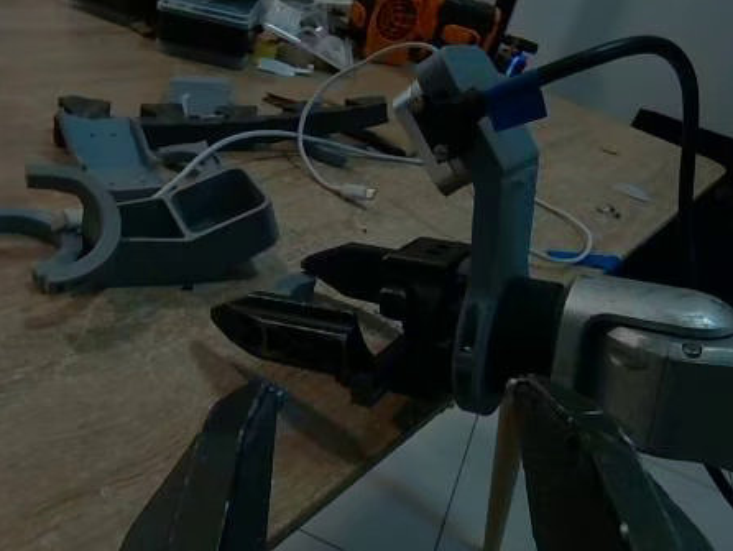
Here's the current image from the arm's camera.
I'd like to know which is nearer the camera: pixel (46,111) or pixel (342,405).
Pixel (342,405).
Say how far pixel (46,111) is from pixel (378,178).
0.242 m.
distance camera pixel (178,308)
0.315 m.
Give me the depth of pixel (25,546).
0.194 m.
